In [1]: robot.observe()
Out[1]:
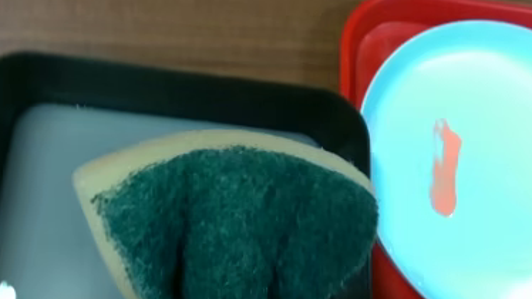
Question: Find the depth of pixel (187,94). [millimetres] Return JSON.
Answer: {"estimate_mm": 235}

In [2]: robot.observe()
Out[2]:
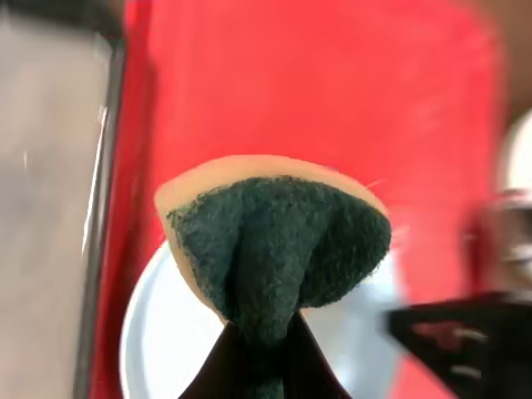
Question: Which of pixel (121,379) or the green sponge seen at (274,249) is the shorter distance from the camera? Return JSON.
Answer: {"estimate": "green sponge seen at (274,249)"}

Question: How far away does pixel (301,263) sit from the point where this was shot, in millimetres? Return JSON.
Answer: {"estimate_mm": 79}

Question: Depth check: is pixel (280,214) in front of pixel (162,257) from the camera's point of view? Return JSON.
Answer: {"estimate": true}

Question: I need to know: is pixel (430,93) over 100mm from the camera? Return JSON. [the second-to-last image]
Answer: {"estimate": true}

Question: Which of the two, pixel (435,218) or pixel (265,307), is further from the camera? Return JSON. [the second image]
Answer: {"estimate": "pixel (435,218)"}

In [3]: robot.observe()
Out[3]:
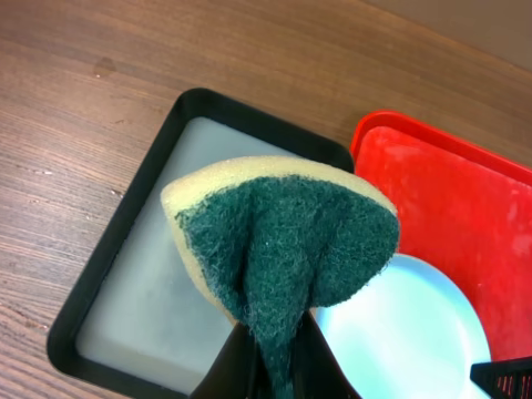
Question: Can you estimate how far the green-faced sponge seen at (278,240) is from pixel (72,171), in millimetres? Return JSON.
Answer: {"estimate_mm": 330}

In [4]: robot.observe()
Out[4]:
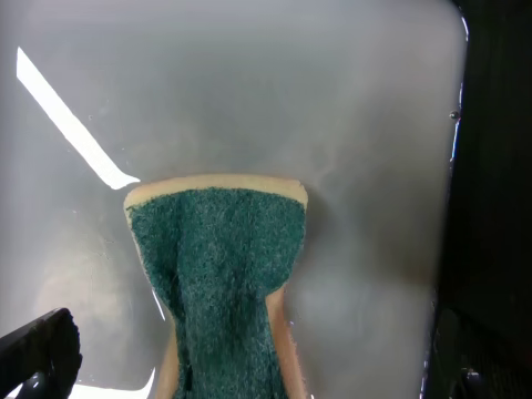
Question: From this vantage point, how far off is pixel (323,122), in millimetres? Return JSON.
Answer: {"estimate_mm": 126}

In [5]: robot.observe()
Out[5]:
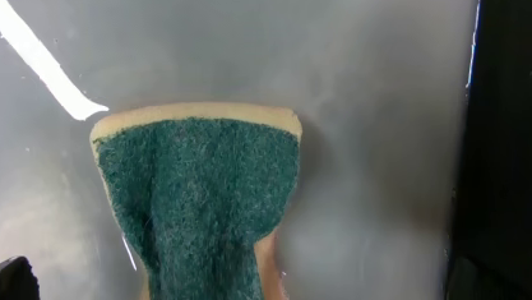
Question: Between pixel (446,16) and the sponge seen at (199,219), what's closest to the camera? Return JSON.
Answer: {"estimate": "sponge seen at (199,219)"}

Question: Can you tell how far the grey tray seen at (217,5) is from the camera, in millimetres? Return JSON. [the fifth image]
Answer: {"estimate_mm": 121}

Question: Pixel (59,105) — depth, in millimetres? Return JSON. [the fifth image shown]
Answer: {"estimate_mm": 120}

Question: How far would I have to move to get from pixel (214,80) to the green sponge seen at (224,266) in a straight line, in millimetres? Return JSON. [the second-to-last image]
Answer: {"estimate_mm": 63}

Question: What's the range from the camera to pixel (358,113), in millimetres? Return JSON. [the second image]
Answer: {"estimate_mm": 263}

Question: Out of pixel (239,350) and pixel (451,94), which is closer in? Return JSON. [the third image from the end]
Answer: {"estimate": "pixel (239,350)"}

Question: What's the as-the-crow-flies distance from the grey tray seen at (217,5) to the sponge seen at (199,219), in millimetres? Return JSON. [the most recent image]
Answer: {"estimate_mm": 63}

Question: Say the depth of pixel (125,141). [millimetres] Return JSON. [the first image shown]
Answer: {"estimate_mm": 243}

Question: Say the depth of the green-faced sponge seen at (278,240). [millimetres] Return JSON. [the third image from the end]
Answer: {"estimate_mm": 79}

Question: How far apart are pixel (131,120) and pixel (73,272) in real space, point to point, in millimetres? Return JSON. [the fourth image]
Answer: {"estimate_mm": 57}

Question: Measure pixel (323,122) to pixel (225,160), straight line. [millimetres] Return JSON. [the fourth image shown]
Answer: {"estimate_mm": 36}

